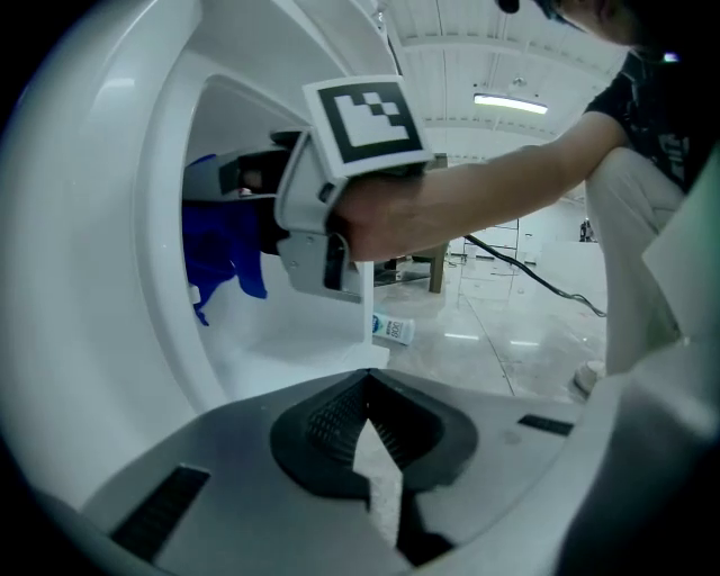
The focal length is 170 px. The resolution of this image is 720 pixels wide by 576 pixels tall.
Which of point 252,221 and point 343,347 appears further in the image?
point 343,347

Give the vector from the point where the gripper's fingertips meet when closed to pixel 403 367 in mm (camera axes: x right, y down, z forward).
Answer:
(79, 115, 219)

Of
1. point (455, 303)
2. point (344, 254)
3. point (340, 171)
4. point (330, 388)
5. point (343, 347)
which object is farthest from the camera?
point (455, 303)

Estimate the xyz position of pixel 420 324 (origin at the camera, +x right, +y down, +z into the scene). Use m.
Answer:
(0.185, 0.120, 0.510)

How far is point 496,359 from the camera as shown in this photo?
1.050 feet

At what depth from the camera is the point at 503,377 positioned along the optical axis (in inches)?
10.37

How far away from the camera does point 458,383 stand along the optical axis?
10.74 inches

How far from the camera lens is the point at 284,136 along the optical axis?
92 mm

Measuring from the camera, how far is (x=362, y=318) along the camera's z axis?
291 mm

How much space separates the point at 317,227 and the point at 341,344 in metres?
0.228

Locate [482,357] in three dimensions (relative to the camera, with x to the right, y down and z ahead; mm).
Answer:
(286, 168, 336)

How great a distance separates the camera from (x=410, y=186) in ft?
0.391

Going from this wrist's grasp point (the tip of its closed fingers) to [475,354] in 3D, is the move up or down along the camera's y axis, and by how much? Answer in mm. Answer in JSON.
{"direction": "down", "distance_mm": 112}

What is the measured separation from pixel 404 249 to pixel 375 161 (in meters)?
0.070

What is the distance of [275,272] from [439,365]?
381 mm

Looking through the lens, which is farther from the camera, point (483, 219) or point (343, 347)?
point (343, 347)

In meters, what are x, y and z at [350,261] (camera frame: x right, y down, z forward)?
(-0.010, -0.022, 0.146)

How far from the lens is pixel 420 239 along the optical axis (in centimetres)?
13.1

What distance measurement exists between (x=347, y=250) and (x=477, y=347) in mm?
435

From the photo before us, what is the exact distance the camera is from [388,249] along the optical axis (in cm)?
13.7

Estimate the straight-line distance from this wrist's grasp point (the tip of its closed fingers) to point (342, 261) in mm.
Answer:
83

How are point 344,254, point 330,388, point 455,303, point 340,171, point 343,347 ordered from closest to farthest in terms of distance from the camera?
point 330,388 < point 340,171 < point 344,254 < point 343,347 < point 455,303

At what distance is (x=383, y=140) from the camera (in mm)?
95

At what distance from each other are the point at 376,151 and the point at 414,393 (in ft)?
0.451

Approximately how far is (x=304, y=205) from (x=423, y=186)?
0.092 metres

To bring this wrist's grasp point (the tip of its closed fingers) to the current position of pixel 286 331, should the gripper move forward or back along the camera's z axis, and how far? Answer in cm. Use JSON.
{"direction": "forward", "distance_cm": 20.9}

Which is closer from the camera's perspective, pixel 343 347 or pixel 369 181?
pixel 369 181
